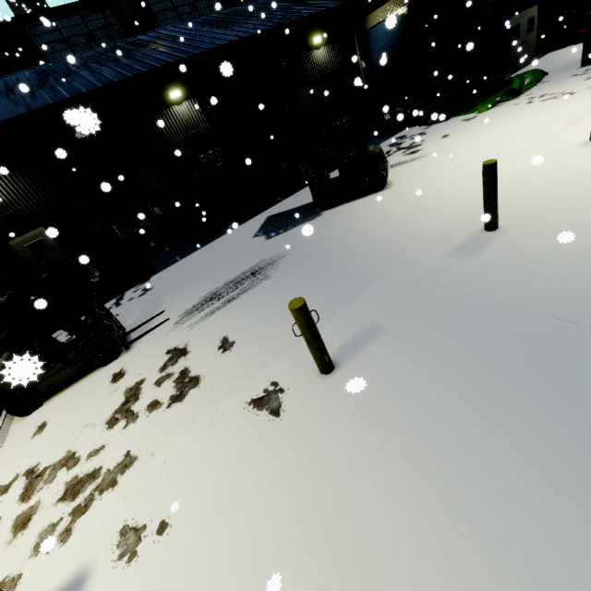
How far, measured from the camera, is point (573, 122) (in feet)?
26.3

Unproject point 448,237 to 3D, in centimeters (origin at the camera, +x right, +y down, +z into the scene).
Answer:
(282, -107, 545)

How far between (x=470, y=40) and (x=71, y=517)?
74.5 ft

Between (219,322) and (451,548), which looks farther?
(219,322)

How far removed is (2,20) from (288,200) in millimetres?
15000

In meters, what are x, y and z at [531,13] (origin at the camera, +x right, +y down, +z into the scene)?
(13.20, -15.78, 16.53)

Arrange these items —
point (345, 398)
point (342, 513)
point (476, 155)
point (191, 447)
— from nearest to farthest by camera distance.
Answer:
point (342, 513)
point (345, 398)
point (191, 447)
point (476, 155)

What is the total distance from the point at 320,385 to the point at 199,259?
810 cm

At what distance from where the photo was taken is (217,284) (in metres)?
8.07

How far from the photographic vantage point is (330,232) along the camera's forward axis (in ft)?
26.6

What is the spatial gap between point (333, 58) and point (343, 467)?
75.8 ft

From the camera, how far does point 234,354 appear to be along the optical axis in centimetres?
527

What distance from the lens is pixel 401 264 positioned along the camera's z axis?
5324mm

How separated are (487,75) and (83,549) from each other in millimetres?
22663

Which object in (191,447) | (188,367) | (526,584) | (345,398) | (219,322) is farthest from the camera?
(219,322)

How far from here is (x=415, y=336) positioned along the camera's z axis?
12.7 ft

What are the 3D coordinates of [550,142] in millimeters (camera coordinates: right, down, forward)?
(6497, -3889, 7520)

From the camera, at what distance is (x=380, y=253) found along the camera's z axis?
6.21 meters

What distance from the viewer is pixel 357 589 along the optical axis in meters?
2.17

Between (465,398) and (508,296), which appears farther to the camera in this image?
(508,296)

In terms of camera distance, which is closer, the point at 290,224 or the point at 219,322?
the point at 219,322

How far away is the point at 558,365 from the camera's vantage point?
9.53 feet

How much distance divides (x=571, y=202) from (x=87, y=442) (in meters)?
8.93
